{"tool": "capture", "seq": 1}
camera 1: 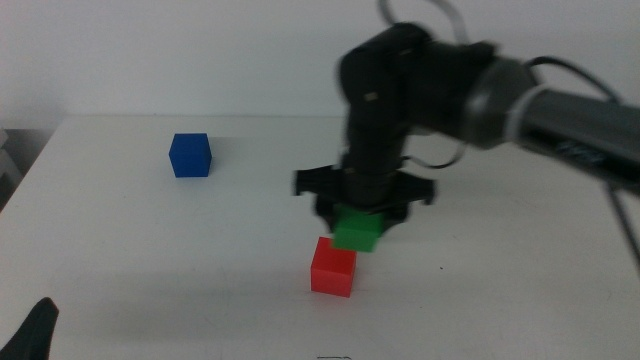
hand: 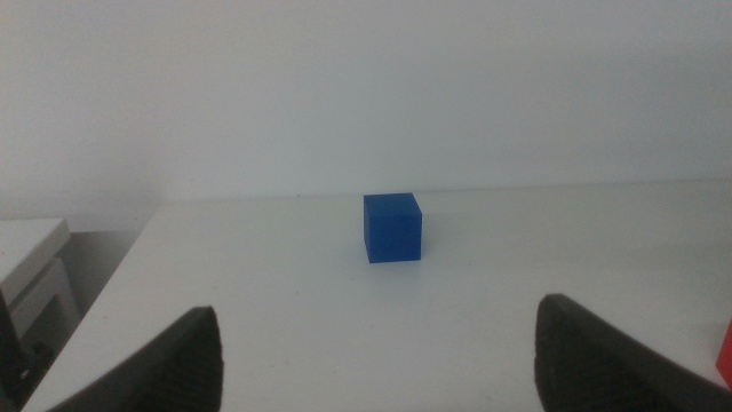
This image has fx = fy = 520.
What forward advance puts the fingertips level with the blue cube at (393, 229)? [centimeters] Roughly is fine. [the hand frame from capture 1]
about 35 centimetres
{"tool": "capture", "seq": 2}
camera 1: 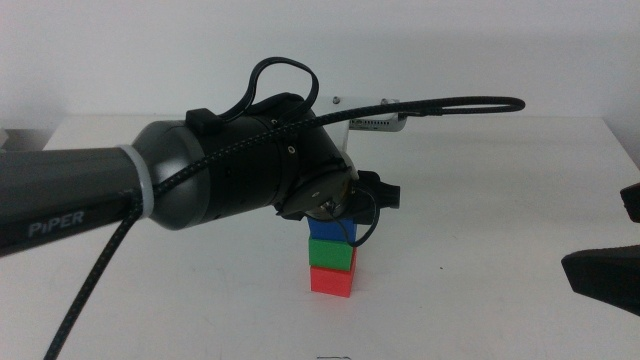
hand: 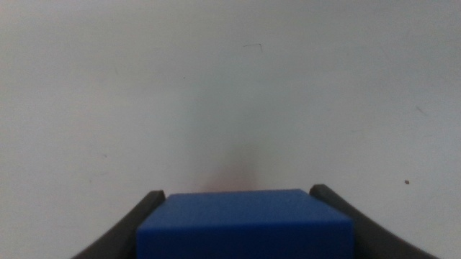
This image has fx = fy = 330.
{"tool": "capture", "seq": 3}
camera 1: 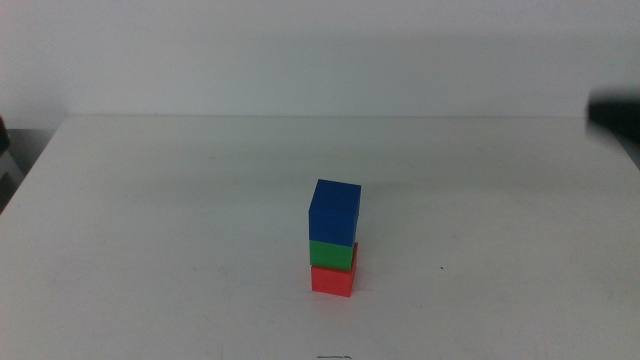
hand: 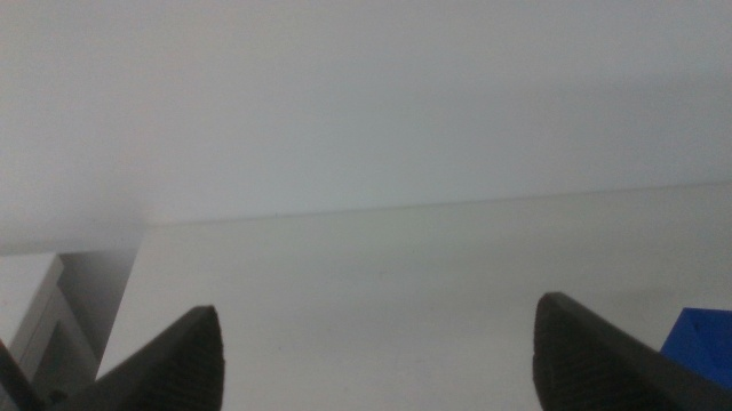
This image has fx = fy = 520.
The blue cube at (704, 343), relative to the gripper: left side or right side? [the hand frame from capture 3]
right
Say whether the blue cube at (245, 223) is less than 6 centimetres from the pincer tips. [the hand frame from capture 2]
yep
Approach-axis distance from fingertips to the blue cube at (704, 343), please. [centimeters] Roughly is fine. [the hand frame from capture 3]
about 21 centimetres
